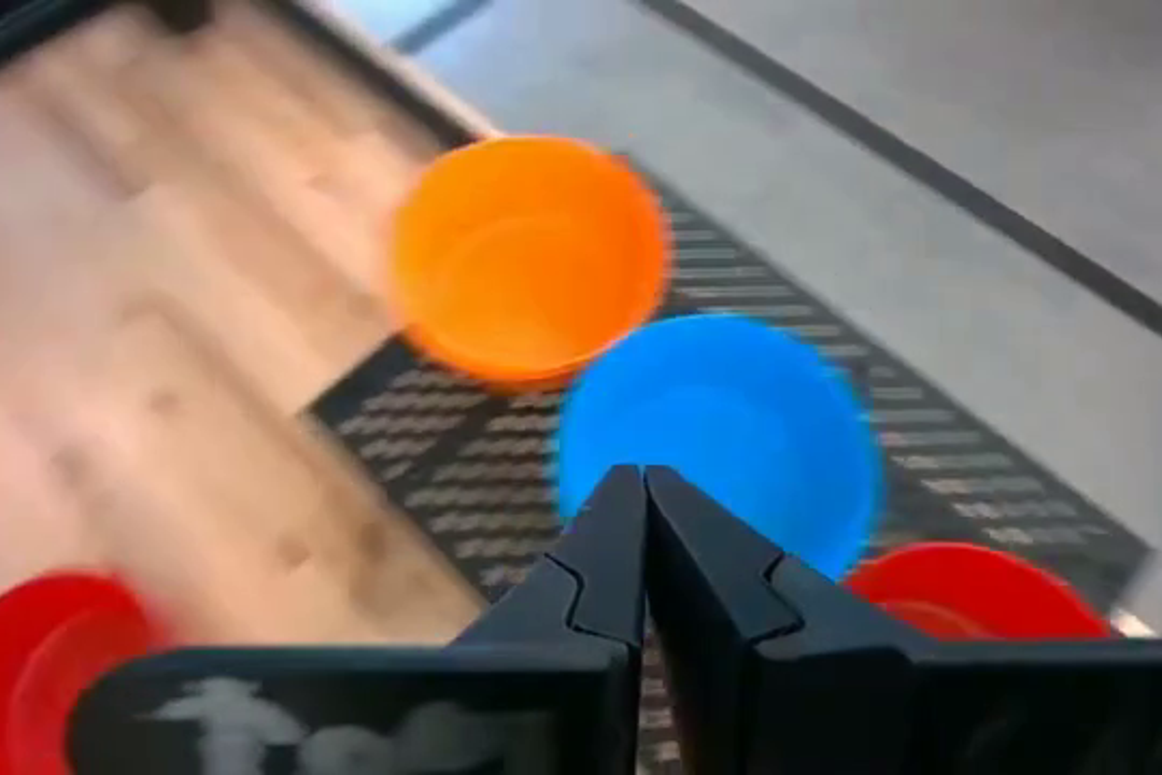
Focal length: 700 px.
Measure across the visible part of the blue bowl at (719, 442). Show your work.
Real size ≈ 11.9 cm
Edge pixels: (566, 397), (881, 470)
Size in the image = √((881 − 566)² + (470 − 397)²) = 323 px
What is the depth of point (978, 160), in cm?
162.0
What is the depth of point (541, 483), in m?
0.308
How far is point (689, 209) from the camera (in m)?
0.365
